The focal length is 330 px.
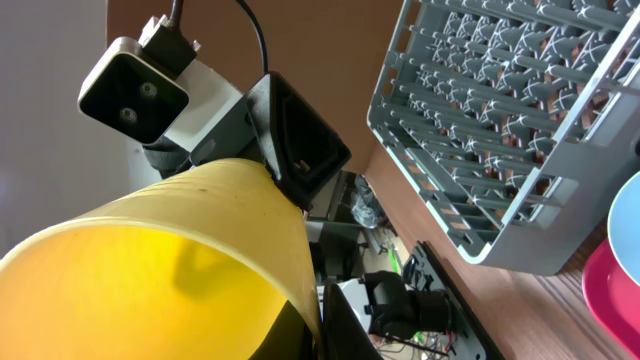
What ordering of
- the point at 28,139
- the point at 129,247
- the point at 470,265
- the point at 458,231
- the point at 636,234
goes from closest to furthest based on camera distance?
the point at 129,247
the point at 636,234
the point at 458,231
the point at 470,265
the point at 28,139

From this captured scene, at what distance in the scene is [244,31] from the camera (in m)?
0.76

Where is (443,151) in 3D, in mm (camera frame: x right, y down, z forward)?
(213, -47, 546)

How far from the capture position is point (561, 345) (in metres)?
0.36

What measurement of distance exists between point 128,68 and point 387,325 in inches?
16.55

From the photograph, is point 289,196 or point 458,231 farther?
point 458,231

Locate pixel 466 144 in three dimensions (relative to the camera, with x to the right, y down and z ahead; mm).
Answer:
(245, -57, 531)

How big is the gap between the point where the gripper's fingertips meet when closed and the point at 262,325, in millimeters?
42

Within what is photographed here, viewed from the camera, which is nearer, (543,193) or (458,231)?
(543,193)

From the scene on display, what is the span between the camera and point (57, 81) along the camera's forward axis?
0.98m

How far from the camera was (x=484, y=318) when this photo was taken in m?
0.47

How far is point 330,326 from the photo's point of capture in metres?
0.07

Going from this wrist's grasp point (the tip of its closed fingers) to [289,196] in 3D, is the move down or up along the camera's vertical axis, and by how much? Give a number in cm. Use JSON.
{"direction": "up", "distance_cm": 2.8}

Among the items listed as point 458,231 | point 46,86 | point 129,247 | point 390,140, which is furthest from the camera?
point 46,86

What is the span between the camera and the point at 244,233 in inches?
3.01

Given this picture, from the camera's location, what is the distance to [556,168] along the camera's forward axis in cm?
30.3

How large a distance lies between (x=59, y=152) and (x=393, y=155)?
1130 mm

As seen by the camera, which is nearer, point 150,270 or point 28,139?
point 150,270

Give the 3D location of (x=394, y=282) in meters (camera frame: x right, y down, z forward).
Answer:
(0.115, 0.153, 0.480)

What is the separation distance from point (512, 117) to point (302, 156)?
16.17 inches

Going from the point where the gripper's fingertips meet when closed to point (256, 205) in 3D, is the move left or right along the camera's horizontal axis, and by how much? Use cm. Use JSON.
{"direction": "left", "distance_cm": 1.8}

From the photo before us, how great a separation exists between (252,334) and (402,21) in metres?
0.69

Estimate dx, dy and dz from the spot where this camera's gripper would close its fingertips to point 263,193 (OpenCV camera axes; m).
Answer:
(-0.018, -0.030, 0.016)

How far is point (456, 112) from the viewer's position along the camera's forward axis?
21.79 inches

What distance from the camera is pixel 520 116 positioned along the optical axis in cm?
44.2

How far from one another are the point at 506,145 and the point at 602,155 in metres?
0.16

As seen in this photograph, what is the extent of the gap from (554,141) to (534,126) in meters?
0.14
